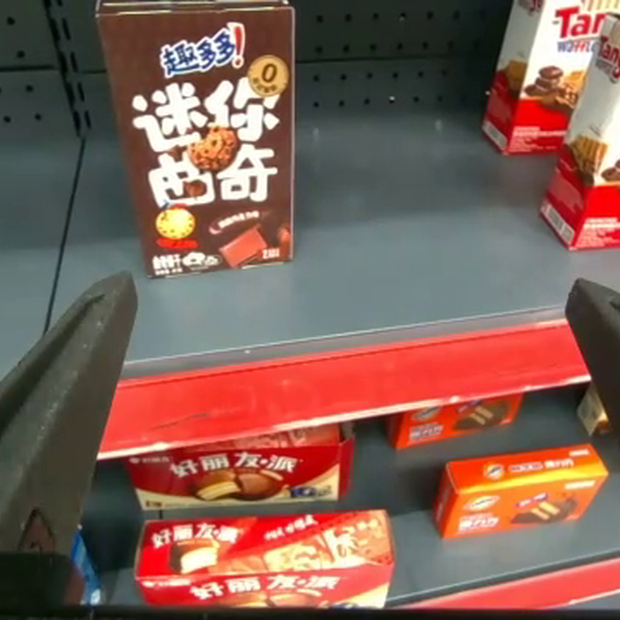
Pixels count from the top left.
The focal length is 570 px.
Query: Which is farther out, the brown biscuit box at (198,54) or the orange box at (508,491)? Answer in a sentence.
Result: The orange box sits farther back.
Query: In the real world, how long is the orange box at (508,491)? Tell me briefly.
Result: 5.9 inches or so.
